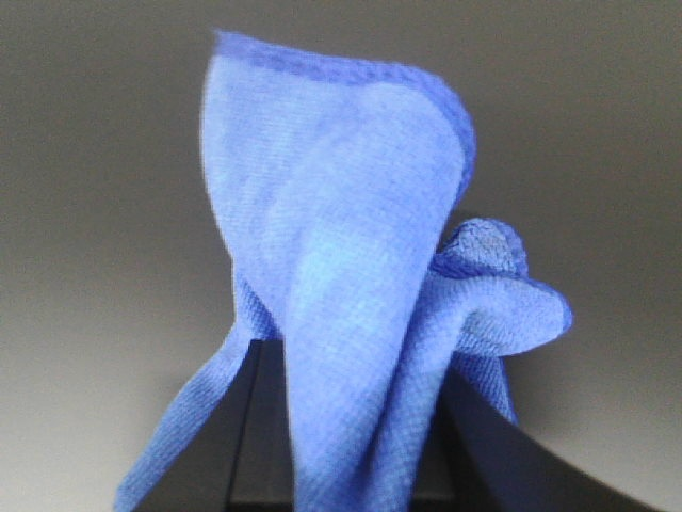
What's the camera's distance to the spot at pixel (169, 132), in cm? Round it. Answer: 18 cm
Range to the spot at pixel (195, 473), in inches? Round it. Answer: 3 in
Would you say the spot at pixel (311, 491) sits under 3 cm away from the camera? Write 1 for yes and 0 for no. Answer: 0
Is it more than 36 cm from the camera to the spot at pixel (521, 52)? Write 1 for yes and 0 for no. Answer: 0
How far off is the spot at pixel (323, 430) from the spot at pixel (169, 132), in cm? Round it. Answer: 13 cm
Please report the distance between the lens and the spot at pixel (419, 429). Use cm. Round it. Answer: 8 cm
